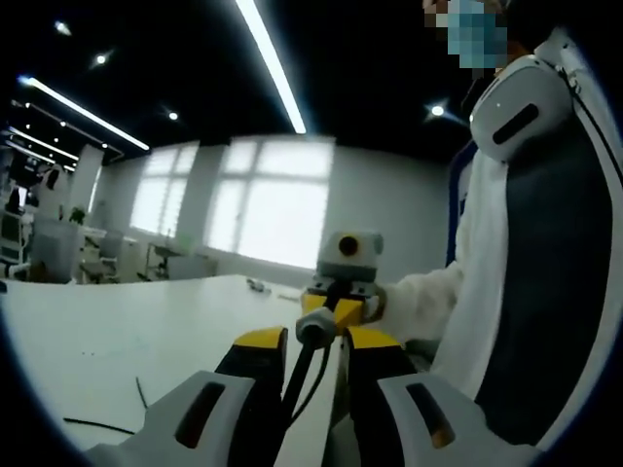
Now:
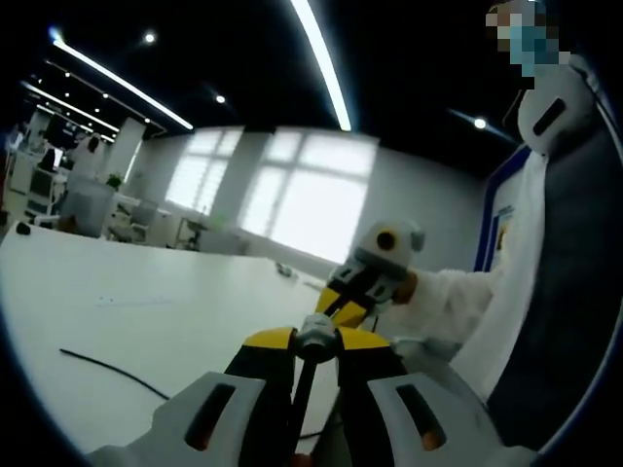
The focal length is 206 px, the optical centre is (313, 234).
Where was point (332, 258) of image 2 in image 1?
[301, 264]
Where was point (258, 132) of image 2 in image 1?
[214, 146]
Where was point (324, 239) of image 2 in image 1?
[292, 247]
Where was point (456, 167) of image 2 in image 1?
[416, 157]
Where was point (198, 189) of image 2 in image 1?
[160, 211]
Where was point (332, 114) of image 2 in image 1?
[286, 118]
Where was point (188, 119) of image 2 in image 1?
[144, 139]
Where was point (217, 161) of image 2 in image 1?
[176, 180]
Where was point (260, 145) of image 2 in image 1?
[217, 158]
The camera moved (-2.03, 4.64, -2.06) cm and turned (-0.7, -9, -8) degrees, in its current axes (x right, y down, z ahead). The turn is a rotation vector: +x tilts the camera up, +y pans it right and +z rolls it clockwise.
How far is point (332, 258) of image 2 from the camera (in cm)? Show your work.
Match in image 1: (301, 264)
Lens distortion: small
Corrected for the turn = (301, 264) rotated by (0.7, 9, 8) degrees = (329, 262)
Shift in y = 262 - 258 = 4 px, too small to triangulate
Depth by eye ≈ 247.2 cm
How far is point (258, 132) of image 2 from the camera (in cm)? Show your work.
Match in image 1: (214, 146)
Lens distortion: too large to triangulate
Depth by eye ≈ 301.5 cm
